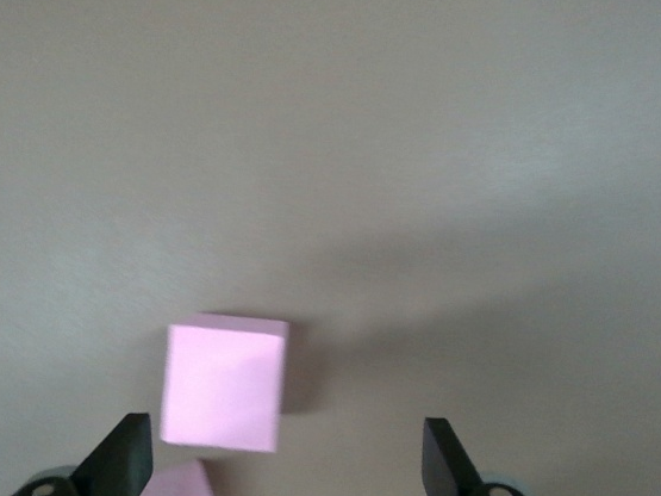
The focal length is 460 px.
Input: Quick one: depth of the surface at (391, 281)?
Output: Maybe 30.8cm.
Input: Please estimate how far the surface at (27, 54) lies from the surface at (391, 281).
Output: approx 27.8cm
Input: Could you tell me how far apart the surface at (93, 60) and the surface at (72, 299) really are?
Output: The distance is about 15.6cm.
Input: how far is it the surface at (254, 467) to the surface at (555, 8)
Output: 37.1cm or so.
